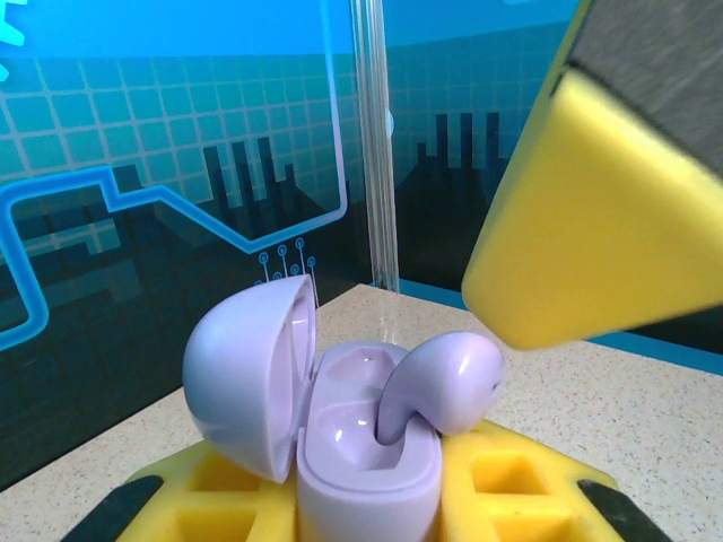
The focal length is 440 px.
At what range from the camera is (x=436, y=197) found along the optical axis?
756 mm

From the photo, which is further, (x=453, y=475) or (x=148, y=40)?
(x=148, y=40)

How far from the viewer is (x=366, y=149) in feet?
2.55

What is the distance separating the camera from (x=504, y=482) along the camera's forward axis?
6.7cm

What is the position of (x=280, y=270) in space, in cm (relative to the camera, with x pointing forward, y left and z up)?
(69.2, 12.7, 0.0)

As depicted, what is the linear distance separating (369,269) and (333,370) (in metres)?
0.78

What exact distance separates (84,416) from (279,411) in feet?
1.83

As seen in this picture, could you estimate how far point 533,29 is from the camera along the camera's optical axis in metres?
0.57

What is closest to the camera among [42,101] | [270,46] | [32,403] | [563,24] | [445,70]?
[42,101]

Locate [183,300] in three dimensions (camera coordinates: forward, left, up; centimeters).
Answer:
(57.3, 23.2, -4.0)

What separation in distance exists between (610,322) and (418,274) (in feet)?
2.58

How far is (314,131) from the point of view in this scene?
0.69 m

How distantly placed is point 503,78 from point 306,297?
639 mm

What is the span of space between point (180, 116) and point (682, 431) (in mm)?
652

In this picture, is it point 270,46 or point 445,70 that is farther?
point 445,70

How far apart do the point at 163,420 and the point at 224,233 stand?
249 mm

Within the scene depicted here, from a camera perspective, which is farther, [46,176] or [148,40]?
[148,40]

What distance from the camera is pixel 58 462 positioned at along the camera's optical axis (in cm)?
47.7

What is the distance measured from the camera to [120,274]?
50.6cm

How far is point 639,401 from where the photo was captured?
0.48 metres

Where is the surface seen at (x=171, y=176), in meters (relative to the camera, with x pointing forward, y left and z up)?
(0.533, 0.232, 0.114)

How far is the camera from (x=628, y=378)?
1.714ft

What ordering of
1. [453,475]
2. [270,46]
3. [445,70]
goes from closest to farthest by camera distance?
[453,475] < [270,46] < [445,70]
